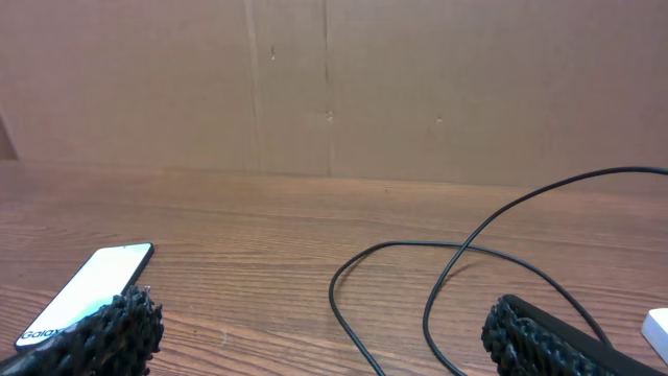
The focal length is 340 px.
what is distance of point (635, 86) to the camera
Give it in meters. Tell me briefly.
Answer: Point (635, 86) has a depth from the camera of 0.486 metres.
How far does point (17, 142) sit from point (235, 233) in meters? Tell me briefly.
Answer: The distance separating point (235, 233) and point (17, 142) is roughly 0.749 metres.
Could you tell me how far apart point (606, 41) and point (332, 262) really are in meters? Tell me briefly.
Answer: The vector from point (606, 41) to point (332, 262) has a length of 0.493 metres.
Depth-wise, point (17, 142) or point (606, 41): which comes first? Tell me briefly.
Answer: Of the two, point (17, 142) and point (606, 41), the one nearest the camera is point (606, 41).
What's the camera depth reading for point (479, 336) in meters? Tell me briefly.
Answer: Relative to the camera, point (479, 336) sits at a depth of 0.306 metres.
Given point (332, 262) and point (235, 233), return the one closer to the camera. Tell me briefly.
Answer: Of the two, point (332, 262) and point (235, 233), the one nearest the camera is point (332, 262).
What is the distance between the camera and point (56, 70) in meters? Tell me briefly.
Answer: The distance from the camera to point (56, 70) is 0.723 metres.
